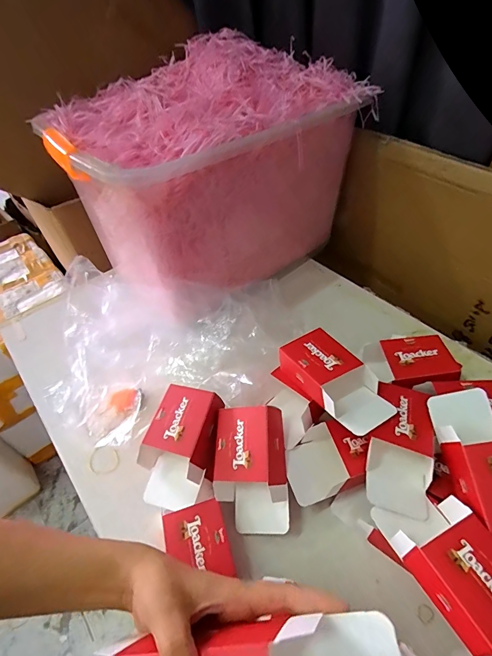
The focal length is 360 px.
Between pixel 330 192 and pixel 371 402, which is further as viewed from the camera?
pixel 330 192

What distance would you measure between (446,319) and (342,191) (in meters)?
0.405

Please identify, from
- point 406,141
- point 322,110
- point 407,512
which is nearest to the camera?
point 407,512

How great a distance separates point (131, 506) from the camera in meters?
0.543

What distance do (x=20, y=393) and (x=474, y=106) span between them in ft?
4.197

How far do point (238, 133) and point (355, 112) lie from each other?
0.937ft

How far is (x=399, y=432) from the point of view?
0.485 m

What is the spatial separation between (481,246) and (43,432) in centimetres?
137.2

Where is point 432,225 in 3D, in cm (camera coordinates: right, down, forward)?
(42.0, -23.0, 81.8)

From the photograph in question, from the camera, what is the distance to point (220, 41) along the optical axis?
2.414 ft

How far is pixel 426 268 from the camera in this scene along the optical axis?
87.5 cm

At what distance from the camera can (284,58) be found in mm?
759

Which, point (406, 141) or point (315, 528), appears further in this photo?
point (406, 141)

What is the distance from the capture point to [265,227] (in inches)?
27.78

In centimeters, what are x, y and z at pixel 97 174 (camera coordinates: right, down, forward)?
(-21.1, -21.7, 51.4)

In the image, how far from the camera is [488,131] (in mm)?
680

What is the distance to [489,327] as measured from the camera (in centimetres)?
76.4

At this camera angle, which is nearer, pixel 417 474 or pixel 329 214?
pixel 417 474

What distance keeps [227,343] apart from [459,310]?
58.3cm

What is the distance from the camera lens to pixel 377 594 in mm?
460

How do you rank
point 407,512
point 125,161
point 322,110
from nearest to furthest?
1. point 407,512
2. point 125,161
3. point 322,110

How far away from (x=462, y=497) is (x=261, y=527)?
256 millimetres

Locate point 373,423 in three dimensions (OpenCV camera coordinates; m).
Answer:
(0.169, 0.127, 0.482)
